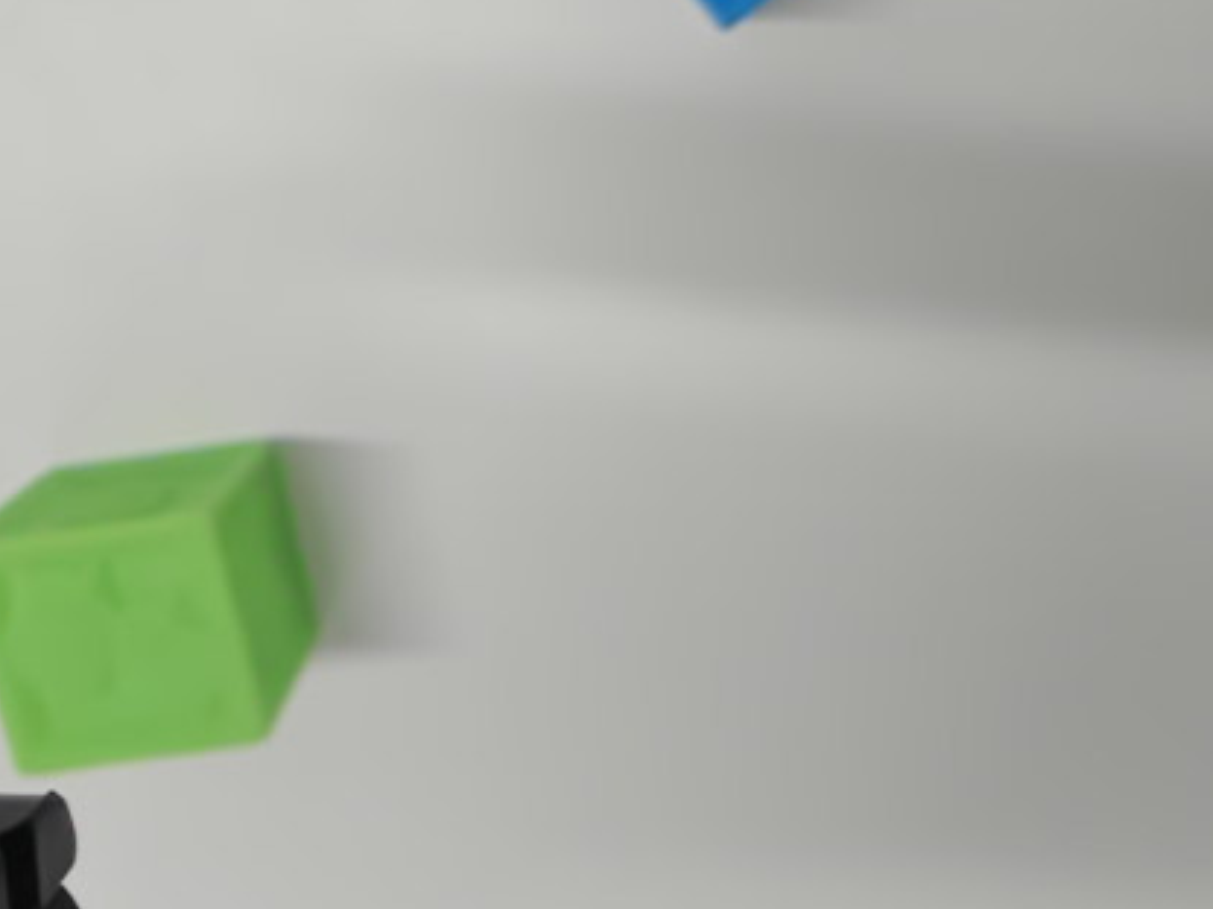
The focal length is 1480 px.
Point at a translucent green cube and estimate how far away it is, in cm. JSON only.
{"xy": [135, 591], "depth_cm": 30.8}
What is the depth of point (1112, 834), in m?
0.385
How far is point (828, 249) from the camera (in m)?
0.341
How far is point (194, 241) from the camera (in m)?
0.340
